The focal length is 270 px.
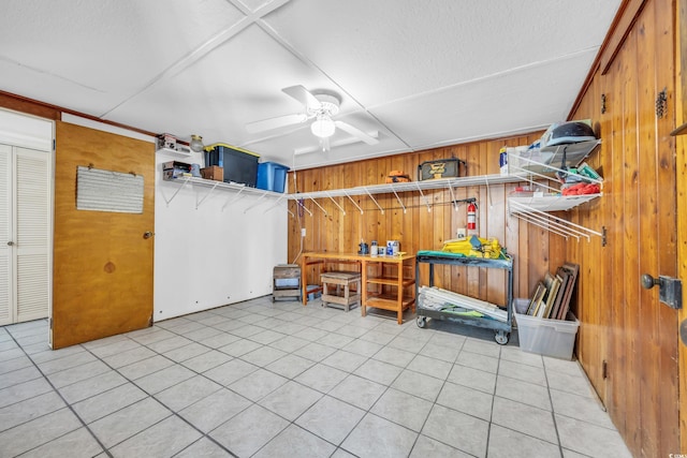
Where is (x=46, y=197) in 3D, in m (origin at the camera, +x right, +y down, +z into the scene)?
(-3.92, -0.41, 3.53)

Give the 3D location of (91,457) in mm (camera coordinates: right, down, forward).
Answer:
(-1259, 1144, 1336)

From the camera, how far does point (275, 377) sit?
6.81 ft

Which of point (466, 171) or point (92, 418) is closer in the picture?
point (92, 418)

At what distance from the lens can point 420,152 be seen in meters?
3.78

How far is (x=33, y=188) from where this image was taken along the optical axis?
3422 millimetres

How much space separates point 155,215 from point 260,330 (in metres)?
1.90

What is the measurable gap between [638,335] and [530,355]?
1.38 m

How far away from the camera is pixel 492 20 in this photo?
1459 mm

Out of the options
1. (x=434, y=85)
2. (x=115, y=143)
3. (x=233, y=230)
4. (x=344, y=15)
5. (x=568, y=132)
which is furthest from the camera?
(x=233, y=230)

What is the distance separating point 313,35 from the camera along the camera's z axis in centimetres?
158

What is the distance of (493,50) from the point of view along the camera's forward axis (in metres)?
1.70

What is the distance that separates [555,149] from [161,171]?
160 inches

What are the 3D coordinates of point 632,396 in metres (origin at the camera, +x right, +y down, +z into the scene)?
(1.44, 0.83, 1.33)

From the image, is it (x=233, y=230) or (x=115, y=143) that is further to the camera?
(x=233, y=230)

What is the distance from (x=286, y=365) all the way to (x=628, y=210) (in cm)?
249

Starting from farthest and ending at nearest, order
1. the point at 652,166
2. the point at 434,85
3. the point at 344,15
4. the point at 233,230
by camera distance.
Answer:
the point at 233,230 > the point at 434,85 > the point at 344,15 > the point at 652,166

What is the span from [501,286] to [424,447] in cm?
239

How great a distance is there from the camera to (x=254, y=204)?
4.52 meters

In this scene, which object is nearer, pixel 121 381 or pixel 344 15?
pixel 344 15

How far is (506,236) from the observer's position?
3215 millimetres

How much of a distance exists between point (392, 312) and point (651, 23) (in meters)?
3.35

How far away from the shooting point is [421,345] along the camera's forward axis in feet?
8.70
